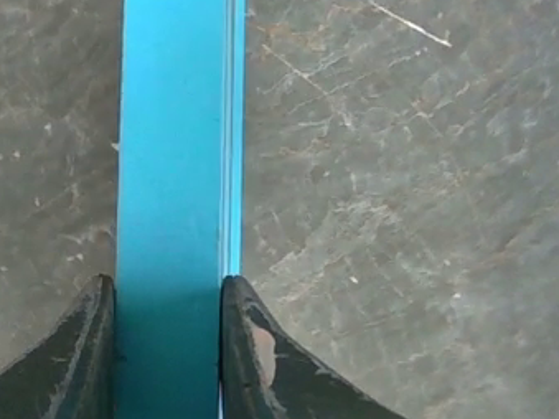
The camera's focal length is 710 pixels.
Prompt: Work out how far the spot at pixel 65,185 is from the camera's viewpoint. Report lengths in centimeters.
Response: approx. 43.5 cm

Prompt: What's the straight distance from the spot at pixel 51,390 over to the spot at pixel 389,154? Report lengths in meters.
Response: approx. 0.447 m

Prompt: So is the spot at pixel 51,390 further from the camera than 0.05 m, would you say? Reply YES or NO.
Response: YES

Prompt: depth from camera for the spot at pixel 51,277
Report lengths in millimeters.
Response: approx. 429 mm

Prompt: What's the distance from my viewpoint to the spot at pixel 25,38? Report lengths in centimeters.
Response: approx. 43.3 cm

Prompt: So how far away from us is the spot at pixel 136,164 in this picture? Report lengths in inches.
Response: approx. 5.0 in

